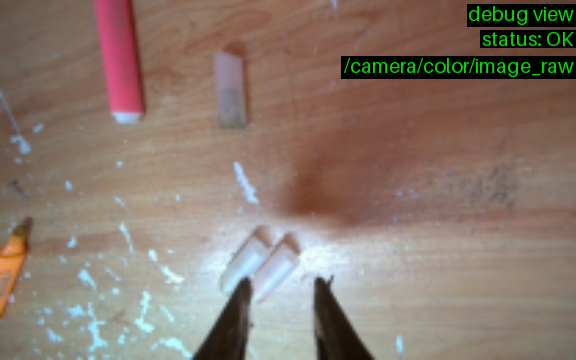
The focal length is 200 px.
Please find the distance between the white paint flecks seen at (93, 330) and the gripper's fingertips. about 19.7 centimeters
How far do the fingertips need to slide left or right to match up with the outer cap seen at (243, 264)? left: 2.2 centimeters
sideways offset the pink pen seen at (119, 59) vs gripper left: 9.1 centimeters
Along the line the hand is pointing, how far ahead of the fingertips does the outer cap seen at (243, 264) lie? about 2.6 centimeters
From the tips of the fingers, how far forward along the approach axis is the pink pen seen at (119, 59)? about 7.1 centimeters
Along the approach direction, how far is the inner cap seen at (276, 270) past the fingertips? about 2.3 centimeters
